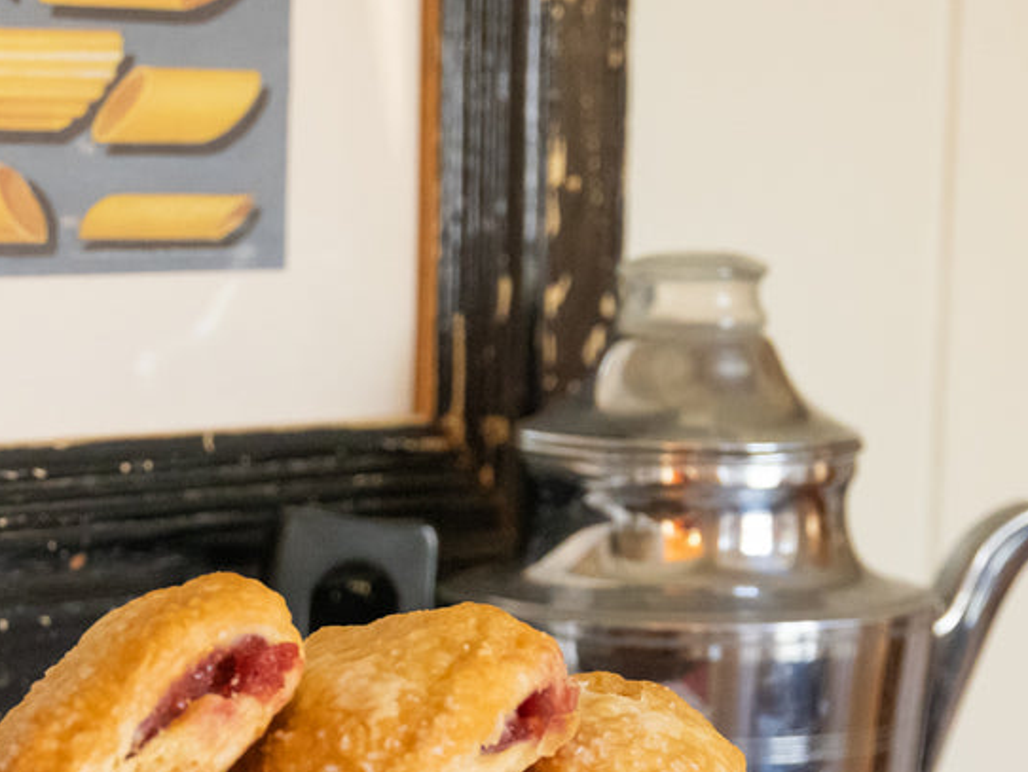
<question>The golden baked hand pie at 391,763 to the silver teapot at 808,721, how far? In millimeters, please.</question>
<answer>Straight line: 273 millimeters.</answer>
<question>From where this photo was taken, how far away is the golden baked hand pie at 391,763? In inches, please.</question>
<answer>It's 37 inches away.</answer>
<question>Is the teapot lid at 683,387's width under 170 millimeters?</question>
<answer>yes</answer>
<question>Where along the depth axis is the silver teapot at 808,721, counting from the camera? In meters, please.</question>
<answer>1.17 meters.</answer>
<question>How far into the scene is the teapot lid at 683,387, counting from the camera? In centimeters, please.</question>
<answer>Estimated at 120 centimeters.</answer>
